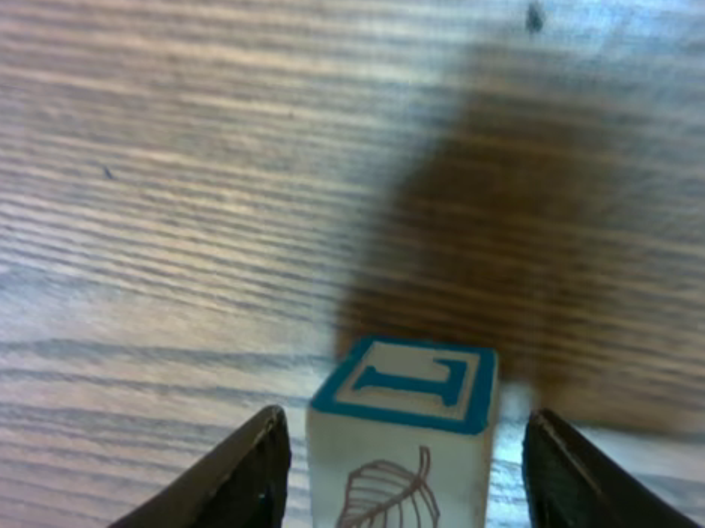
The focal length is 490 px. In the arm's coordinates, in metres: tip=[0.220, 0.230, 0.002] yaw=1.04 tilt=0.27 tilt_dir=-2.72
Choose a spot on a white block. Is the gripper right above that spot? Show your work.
White block: at (403, 402)
Where the gripper would land: (403, 434)
Error right in the picture ≈ 0.002 m
Error up in the picture ≈ 0.014 m
Picture right, in the arm's axes = (cos(yaw), sin(yaw)) = (cos(1.04), sin(1.04)) = (0.506, 0.862)
Picture up, in the arm's axes = (-sin(yaw), cos(yaw)) = (-0.862, 0.506)
Move = error right × picture right + error up × picture up = 0.002 × (0.506, 0.862) + 0.014 × (-0.862, 0.506) = (-0.011, 0.009) m
New position = tip + move = (0.220, 0.230) + (-0.011, 0.009) = (0.209, 0.239) m
Length of the move = √((-0.011)² + 0.009²) = 0.014 m
Lined up (within 0.02 m)? 0.014 < 0.02, so yes
